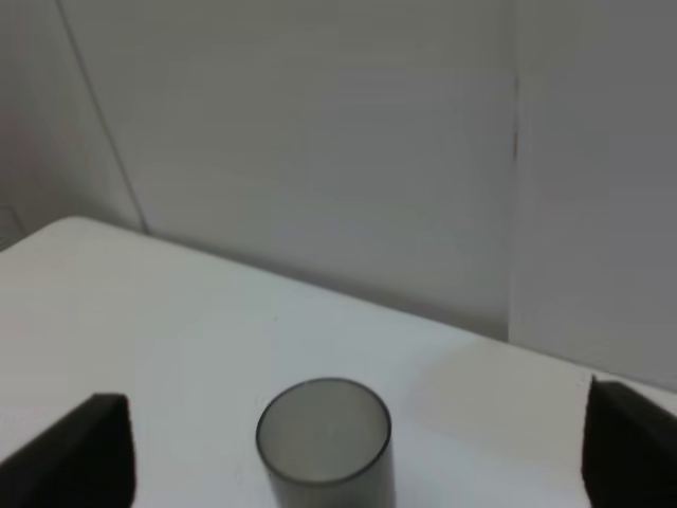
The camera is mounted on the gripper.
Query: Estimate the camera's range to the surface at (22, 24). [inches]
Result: 26.9 in, roughly.
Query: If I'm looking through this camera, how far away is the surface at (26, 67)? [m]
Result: 0.722 m from the camera.
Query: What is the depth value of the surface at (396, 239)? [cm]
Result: I'd say 55.5 cm.
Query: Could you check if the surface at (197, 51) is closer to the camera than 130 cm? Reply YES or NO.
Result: YES
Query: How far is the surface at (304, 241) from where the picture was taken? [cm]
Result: Maybe 62.5 cm.
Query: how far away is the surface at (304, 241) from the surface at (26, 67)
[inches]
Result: It's about 15.0 in.
